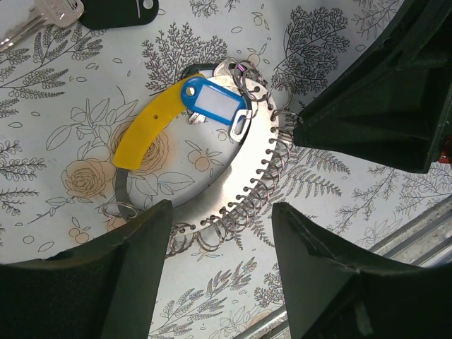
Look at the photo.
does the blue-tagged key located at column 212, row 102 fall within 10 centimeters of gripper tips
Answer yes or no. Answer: Yes
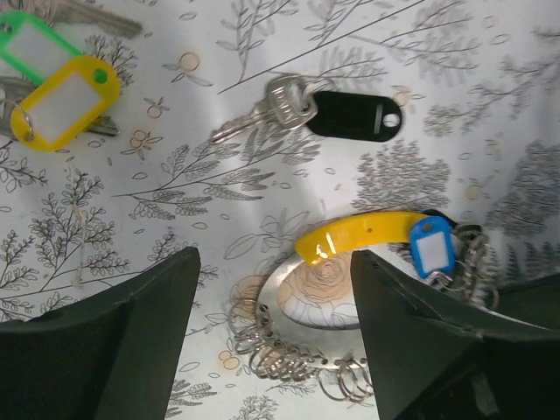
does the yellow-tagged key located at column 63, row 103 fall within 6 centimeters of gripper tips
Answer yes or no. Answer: No
